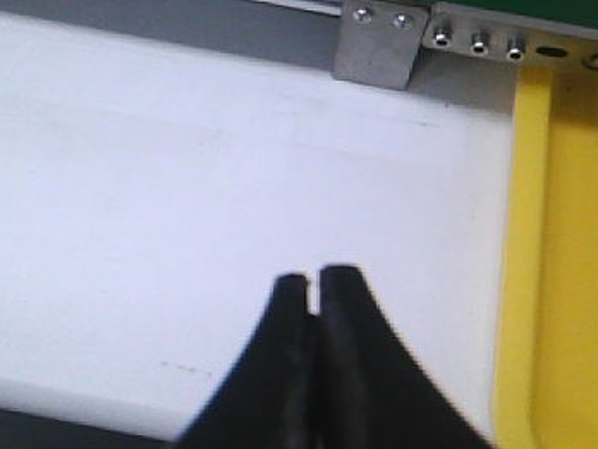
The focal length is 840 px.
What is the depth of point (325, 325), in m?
0.10
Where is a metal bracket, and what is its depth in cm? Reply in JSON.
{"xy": [378, 30], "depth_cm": 33.3}
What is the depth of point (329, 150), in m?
0.36
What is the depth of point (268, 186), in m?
0.36
